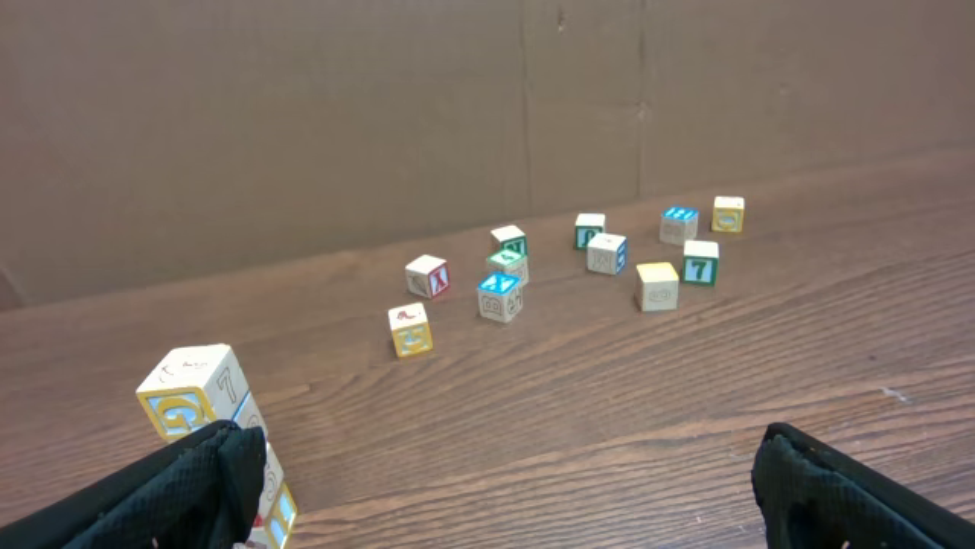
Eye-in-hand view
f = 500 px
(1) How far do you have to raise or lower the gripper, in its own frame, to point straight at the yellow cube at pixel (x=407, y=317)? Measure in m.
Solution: 0.140 meters down
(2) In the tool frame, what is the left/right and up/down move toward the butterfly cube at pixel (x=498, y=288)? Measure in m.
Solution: 0.008 meters right / 0.130 meters down
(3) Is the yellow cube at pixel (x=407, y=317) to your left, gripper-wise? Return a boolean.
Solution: True
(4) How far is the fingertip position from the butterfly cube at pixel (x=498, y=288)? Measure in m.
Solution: 0.340 meters
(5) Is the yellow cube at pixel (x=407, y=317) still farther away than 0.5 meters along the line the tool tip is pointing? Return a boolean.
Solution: False
